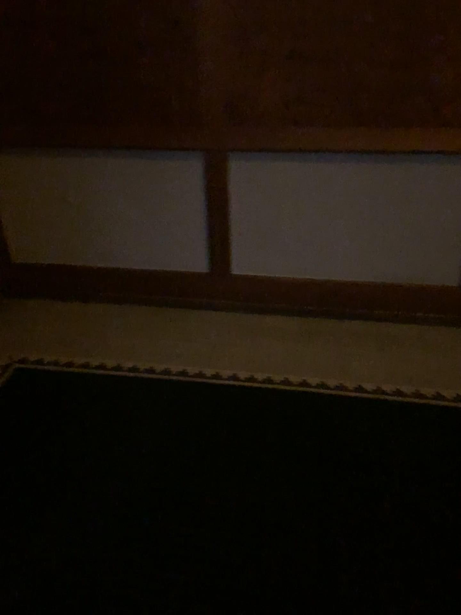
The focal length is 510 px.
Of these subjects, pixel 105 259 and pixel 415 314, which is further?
pixel 105 259

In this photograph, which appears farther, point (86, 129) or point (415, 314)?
point (415, 314)

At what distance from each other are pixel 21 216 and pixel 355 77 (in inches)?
73.2

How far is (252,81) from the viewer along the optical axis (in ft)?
7.34

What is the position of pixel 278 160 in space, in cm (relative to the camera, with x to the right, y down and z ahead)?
(23, -66, 241)

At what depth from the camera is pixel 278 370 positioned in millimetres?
2363

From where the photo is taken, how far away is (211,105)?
2318 millimetres

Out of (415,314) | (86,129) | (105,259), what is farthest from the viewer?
(105,259)

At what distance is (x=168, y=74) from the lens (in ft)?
7.49

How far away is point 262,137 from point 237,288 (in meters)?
0.81

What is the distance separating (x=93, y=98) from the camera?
7.86 ft

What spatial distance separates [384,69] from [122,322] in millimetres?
1741

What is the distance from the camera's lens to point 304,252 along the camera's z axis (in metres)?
2.62

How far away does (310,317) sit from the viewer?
9.00 ft

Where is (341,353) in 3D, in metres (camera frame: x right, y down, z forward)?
(0.54, 0.25, 2.46)

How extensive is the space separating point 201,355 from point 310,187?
3.15 ft

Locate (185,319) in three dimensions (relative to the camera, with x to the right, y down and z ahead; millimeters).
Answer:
(-241, 101, 2773)

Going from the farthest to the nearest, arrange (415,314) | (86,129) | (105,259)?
(105,259) → (415,314) → (86,129)

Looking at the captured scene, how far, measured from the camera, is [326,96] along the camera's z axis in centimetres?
221

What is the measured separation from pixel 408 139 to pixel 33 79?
174 cm

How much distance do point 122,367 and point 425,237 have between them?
1567mm

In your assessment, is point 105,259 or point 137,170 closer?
point 137,170

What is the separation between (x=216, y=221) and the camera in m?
2.60
